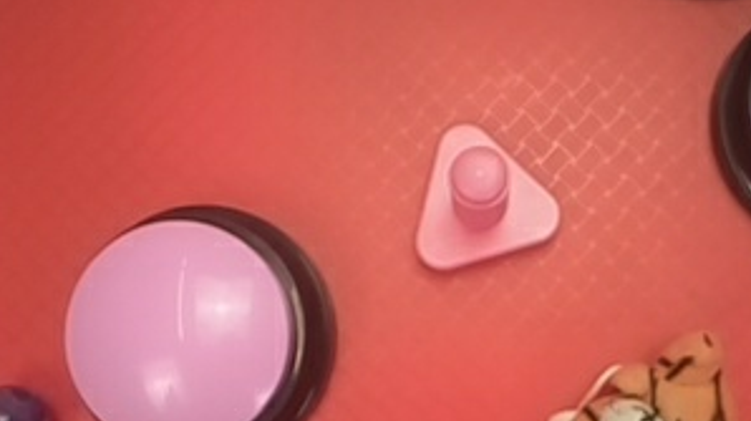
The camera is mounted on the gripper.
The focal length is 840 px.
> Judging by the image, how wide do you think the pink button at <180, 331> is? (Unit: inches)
2.7
